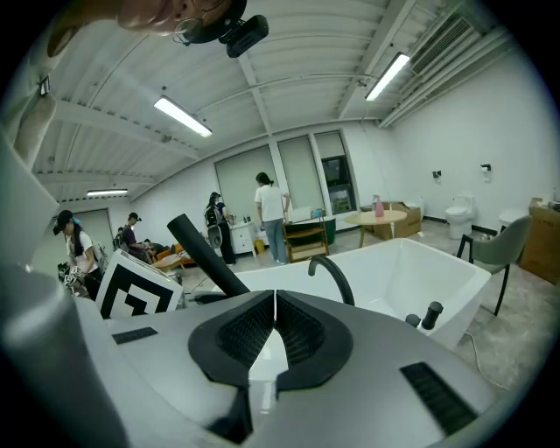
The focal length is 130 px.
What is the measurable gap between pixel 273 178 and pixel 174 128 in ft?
7.359

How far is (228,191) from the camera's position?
310.7cm

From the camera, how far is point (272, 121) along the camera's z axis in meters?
2.384

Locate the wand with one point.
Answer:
[206, 255]

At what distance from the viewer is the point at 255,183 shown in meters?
3.025

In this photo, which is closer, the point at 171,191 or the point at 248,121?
the point at 248,121

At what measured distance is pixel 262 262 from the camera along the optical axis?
7.936ft

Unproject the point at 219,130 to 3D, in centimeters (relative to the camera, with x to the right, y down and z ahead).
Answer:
(-120.3, -195.4, 223.3)

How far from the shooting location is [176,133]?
70.27 inches

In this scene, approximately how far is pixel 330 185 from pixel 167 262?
4.022 m

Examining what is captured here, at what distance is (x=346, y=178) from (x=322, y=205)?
921 millimetres

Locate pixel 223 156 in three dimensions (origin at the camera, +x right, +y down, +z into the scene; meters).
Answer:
(-1.339, -1.724, 2.901)

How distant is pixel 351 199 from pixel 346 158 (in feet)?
3.324

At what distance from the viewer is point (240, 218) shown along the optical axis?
10.425ft

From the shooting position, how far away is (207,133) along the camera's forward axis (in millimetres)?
1825

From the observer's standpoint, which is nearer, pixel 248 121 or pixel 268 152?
pixel 248 121

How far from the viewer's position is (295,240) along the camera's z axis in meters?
2.396
